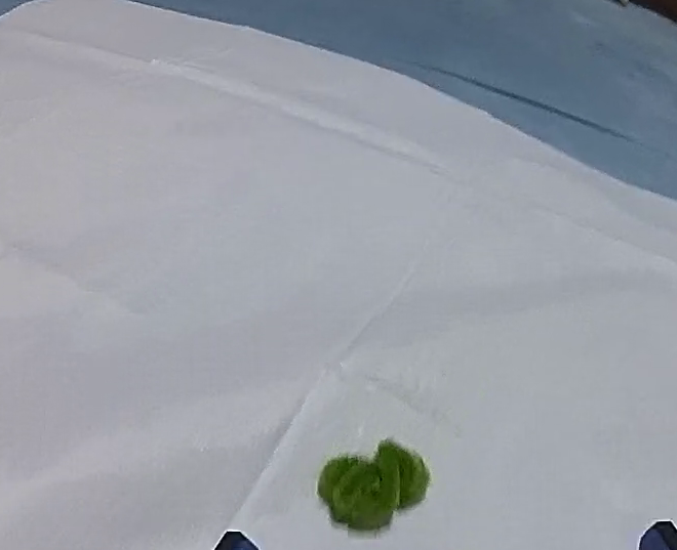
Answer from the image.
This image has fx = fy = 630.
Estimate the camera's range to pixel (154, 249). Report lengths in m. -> 0.277 m
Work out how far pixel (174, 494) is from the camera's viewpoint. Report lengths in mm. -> 175 mm
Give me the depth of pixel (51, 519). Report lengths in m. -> 0.160 m
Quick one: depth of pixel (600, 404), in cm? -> 24.1 cm
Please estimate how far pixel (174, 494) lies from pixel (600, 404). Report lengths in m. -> 0.171 m
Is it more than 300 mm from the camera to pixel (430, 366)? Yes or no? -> no
